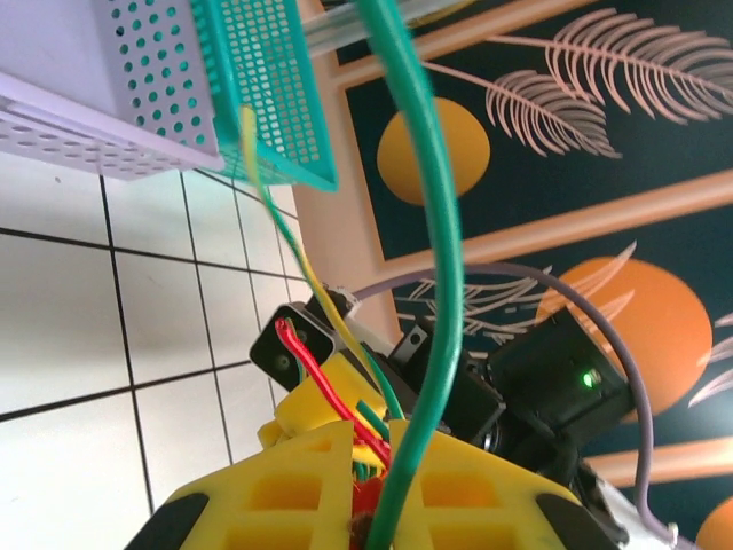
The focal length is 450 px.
**Question:** What distance is there between the surface at (50, 410) and the surface at (165, 321), in centimetres?
**Answer:** 11.7

**Question:** Tell me the distance from the viewpoint to the surface at (241, 424). Give it in centimetres.
**Answer:** 42.6

**Question:** Which sits further from the lens, the surface at (50, 410) or the surface at (368, 369)?
**Answer:** surface at (50, 410)

**Question:** Taking 40 cm as the threshold, is the surface at (41, 118) beyond it from the camera? Write 1 for yes and 0 for no.
**Answer:** 0

**Question:** Compared with the surface at (165, 321), is the surface at (115, 397) closer to the camera? Write 1 for yes and 0 for no.
**Answer:** 1

**Question:** What's the camera depth reading for the surface at (514, 277), in centimetres?
**Answer:** 68.8

